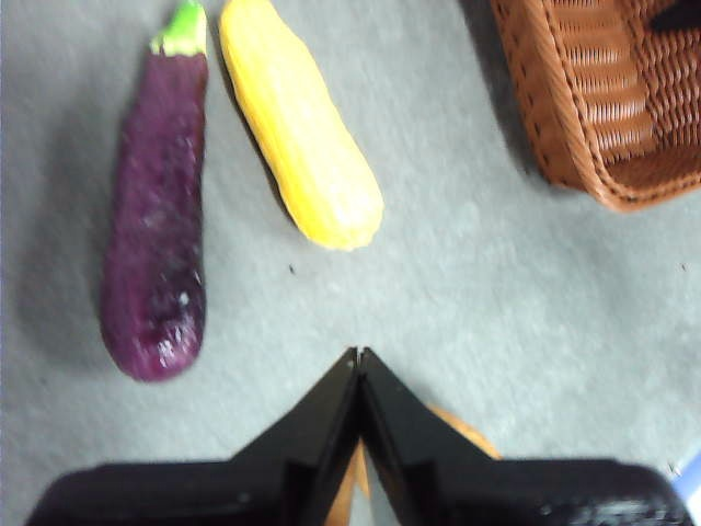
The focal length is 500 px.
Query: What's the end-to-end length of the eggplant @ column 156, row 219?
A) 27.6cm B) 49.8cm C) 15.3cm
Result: C
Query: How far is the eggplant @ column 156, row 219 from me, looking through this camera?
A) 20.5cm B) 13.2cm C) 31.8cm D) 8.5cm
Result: A
